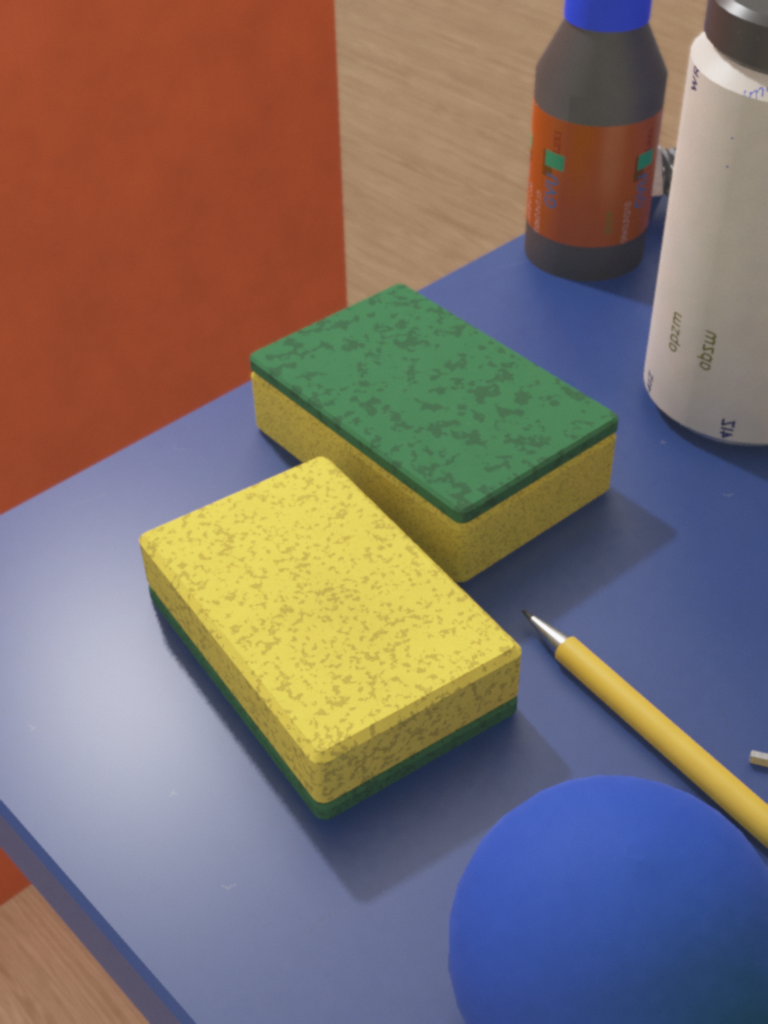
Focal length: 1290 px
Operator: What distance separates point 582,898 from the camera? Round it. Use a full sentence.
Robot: Seen from the camera, point 582,898 lies at a depth of 23 cm.
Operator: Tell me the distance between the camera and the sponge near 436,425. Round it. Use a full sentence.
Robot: The sponge near 436,425 is at a depth of 38 cm.
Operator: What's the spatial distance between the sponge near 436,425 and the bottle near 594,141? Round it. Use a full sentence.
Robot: The sponge near 436,425 and the bottle near 594,141 sit about 14 cm from each other.
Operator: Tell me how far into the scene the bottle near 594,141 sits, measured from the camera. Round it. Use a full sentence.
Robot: The depth of the bottle near 594,141 is 46 cm.
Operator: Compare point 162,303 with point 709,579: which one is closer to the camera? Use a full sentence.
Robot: When point 162,303 and point 709,579 are compared by distance to the camera, the closer is point 709,579.
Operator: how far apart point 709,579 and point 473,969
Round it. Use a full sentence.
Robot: The distance separating point 709,579 and point 473,969 is roughly 17 cm.
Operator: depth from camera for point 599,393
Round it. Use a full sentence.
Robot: Seen from the camera, point 599,393 lies at a depth of 44 cm.
